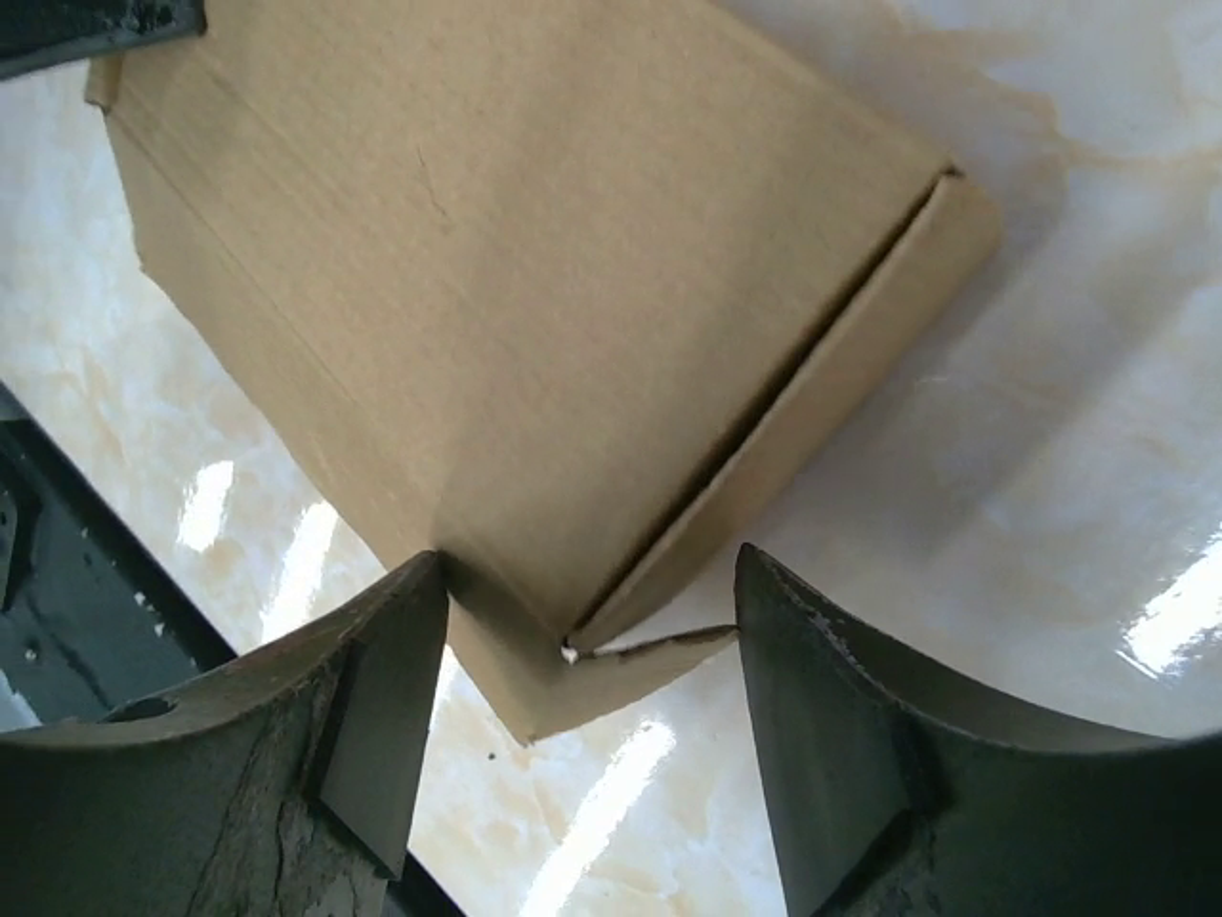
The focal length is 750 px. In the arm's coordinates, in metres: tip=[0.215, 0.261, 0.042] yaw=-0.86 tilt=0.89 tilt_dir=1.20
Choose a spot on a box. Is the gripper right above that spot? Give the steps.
Box: pixel (548, 272)
Spot straight below the gripper: (592, 566)
Gap right in the picture: about 0.004 m
Gap up in the picture: about 0.055 m
Picture right, in the arm's axes = (cos(yaw), sin(yaw)) = (cos(-0.86), sin(-0.86)) = (0.652, -0.758)
Picture up, in the arm's axes = (-sin(yaw), cos(yaw)) = (0.758, 0.652)
Move = gap right * picture right + gap up * picture up = 0.004 * (0.652, -0.758) + 0.055 * (0.758, 0.652) = (0.044, 0.033) m
Goal = tip + move = (0.215, 0.261) + (0.044, 0.033) = (0.259, 0.294) m
Length of the move = sqrt(0.044^2 + 0.033^2) = 0.055 m
Lined up (within 0.02 m)? 0.055 >= 0.02, so no
